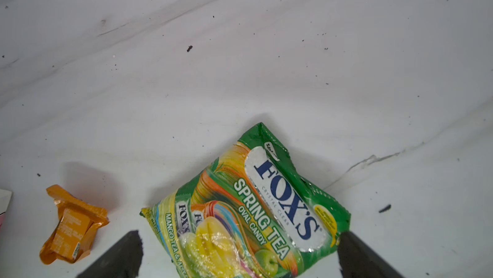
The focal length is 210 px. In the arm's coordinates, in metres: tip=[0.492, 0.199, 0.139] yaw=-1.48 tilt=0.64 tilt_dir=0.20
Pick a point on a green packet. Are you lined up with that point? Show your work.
Green packet: at (247, 222)
Where the gripper would land if lowered straight down: (248, 206)
Error right in the picture ≈ -0.001 m
Error up in the picture ≈ -0.013 m
Picture right, in the arm's axes = (cos(yaw), sin(yaw)) = (cos(-1.48), sin(-1.48)) = (0.091, -0.996)
Picture up, in the arm's axes = (-sin(yaw), cos(yaw)) = (0.996, 0.091)
Move = error right × picture right + error up × picture up = -0.001 × (0.091, -0.996) + (-0.013) × (0.996, 0.091) = (-0.013, 0.000) m
Target = tip + move = (0.492, 0.199) + (-0.013, 0.000) = (0.479, 0.199) m
Distance to move = √((-0.013)² + 0.000²) = 0.013 m
Lined up (within 0.02 m)? 0.013 < 0.02, so yes
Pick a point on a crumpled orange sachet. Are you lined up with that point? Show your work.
Crumpled orange sachet: at (72, 228)
Where the gripper would land if lowered straight down: (248, 206)
Error right in the picture ≈ -0.177 m
Error up in the picture ≈ -0.025 m
Picture right, in the arm's axes = (cos(yaw), sin(yaw)) = (cos(-1.48), sin(-1.48)) = (0.091, -0.996)
Picture up, in the arm's axes = (-sin(yaw), cos(yaw)) = (0.996, 0.091)
Move = error right × picture right + error up × picture up = -0.177 × (0.091, -0.996) + (-0.025) × (0.996, 0.091) = (-0.041, 0.174) m
Target = tip + move = (0.492, 0.199) + (-0.041, 0.174) = (0.451, 0.373) m
Distance to move = √((-0.041)² + 0.174²) = 0.179 m
Lined up (within 0.02 m)? 0.179 ≥ 0.02, so no
